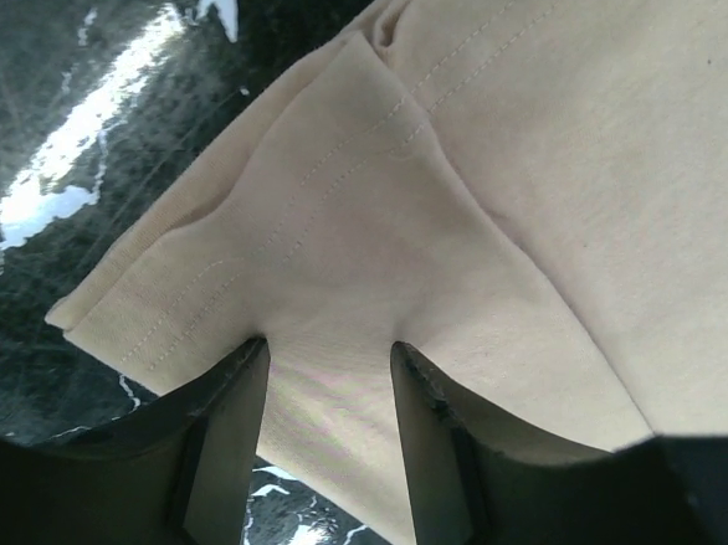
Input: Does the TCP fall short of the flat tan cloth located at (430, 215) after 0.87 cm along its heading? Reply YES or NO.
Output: YES
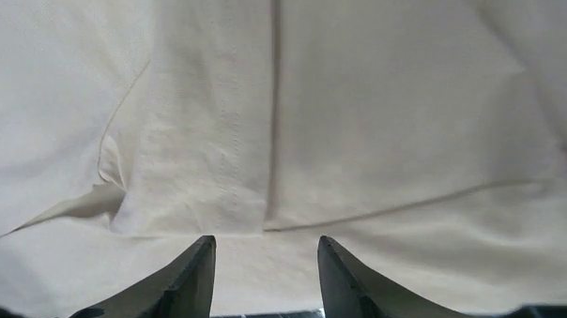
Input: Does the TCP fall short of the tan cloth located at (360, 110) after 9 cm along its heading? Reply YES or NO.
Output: NO
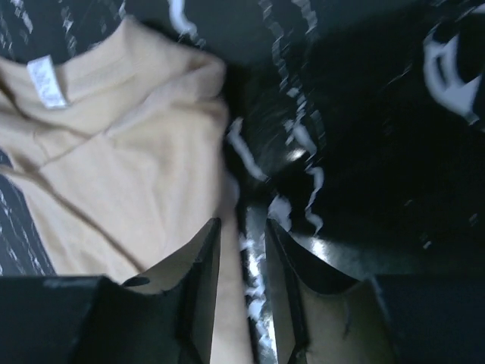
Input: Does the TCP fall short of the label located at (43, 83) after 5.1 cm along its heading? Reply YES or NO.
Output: YES
